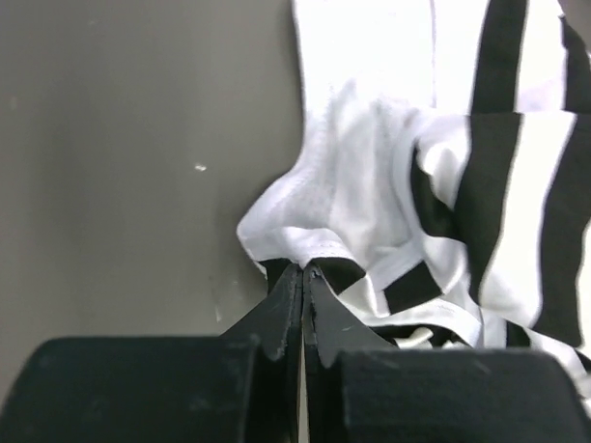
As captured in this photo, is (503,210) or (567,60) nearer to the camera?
(503,210)

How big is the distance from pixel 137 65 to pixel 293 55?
0.068 meters

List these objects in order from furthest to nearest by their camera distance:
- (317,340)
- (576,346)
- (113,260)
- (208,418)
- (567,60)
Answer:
1. (567,60)
2. (113,260)
3. (576,346)
4. (317,340)
5. (208,418)

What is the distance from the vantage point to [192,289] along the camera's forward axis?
16.3 centimetres

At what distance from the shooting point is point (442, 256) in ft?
0.451

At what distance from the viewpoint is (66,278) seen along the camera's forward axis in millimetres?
143

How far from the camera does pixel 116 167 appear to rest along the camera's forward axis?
0.485ft

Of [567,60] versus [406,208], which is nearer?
[406,208]

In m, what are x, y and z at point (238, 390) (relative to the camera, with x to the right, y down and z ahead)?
(-0.005, 0.015, 0.032)

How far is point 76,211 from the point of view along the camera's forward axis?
0.143 meters

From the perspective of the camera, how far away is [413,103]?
0.557 ft

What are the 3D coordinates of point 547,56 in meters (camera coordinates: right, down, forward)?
(0.118, -0.078, 0.174)

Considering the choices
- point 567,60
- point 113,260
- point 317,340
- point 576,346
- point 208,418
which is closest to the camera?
point 208,418

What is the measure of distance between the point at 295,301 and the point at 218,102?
0.100m

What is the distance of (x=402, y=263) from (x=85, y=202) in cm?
12.5

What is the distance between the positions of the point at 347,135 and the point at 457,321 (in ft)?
0.331

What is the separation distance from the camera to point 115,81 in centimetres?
14.6

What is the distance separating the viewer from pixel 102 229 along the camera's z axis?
0.147 m

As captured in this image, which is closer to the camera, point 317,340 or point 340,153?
point 317,340

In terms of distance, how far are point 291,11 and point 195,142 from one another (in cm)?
7.6

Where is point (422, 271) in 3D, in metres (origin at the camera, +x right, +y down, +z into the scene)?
(0.049, 0.020, 0.146)

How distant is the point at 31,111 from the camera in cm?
13.5

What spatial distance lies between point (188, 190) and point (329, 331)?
10.1 centimetres
